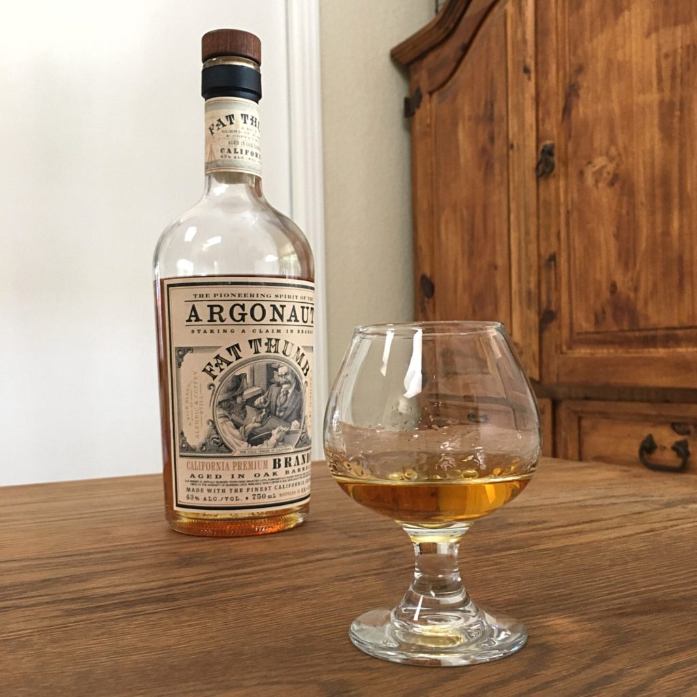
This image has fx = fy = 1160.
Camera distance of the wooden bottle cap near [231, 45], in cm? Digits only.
64.5

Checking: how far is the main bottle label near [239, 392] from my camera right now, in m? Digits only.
0.629

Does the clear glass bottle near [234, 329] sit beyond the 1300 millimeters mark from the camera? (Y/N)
N

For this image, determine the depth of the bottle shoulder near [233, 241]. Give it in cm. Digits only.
67.4

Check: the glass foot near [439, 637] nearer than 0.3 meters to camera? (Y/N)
N

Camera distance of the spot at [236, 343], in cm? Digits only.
63.1

